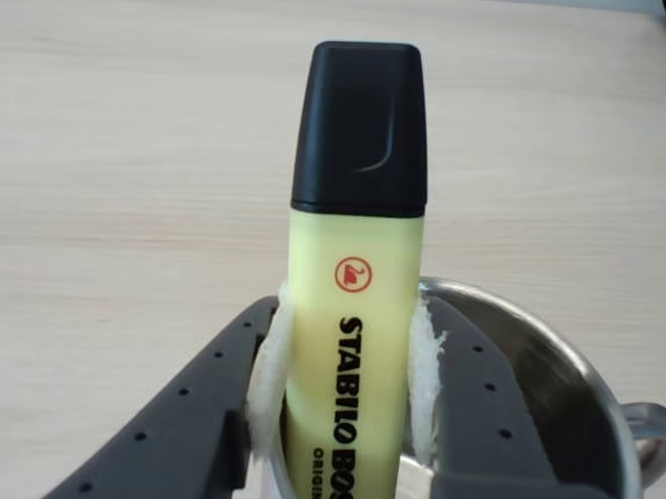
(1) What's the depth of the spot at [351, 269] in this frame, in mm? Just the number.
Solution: 101
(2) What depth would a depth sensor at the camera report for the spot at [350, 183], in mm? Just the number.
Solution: 99
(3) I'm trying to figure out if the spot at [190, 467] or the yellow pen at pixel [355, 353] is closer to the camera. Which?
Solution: spot at [190, 467]
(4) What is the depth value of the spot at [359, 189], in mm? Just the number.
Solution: 99
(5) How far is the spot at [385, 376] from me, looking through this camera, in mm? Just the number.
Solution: 105
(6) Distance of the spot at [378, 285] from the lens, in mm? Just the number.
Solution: 101
